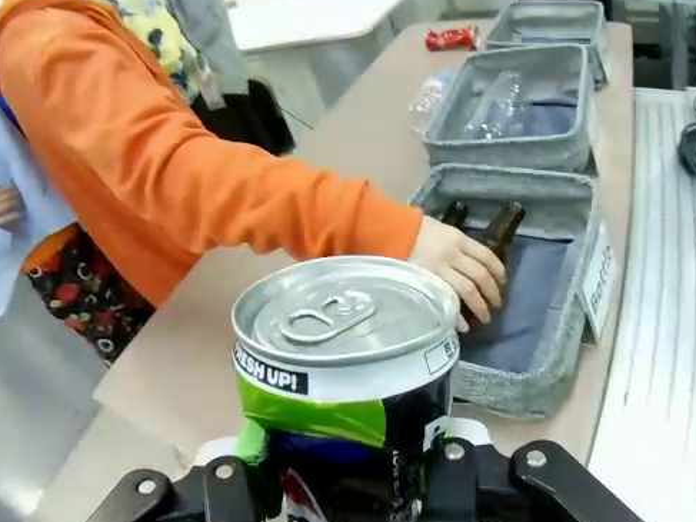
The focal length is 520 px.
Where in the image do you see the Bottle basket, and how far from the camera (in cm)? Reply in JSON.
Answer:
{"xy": [530, 394], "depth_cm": 42.9}

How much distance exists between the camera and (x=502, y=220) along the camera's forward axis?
0.587 meters

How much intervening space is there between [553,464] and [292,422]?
5.5 cm

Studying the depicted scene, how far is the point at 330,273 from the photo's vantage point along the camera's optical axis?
4.97 inches

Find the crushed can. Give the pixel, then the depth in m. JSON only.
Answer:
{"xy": [448, 39], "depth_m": 1.091}

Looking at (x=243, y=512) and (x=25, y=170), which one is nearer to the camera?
(x=243, y=512)

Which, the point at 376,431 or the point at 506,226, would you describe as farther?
the point at 506,226

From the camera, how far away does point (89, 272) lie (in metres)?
0.970

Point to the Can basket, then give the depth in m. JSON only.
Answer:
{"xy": [545, 12], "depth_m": 1.010}

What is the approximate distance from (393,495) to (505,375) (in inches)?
13.47

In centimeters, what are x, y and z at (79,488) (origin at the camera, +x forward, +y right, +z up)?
(147.6, -90.4, -77.7)

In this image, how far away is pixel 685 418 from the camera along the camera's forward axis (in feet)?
1.693

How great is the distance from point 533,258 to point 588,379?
0.174 meters

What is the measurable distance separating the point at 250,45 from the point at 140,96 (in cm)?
123.3

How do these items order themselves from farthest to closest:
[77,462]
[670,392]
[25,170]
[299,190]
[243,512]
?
[77,462], [25,170], [670,392], [299,190], [243,512]

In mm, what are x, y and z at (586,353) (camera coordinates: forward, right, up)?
(495, 249, -95)

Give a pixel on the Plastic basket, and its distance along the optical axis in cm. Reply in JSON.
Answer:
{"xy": [466, 145], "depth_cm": 65.4}

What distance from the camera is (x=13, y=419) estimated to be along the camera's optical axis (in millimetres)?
1806

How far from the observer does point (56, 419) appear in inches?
68.82

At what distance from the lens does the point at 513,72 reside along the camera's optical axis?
0.829 meters

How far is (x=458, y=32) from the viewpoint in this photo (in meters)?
1.085
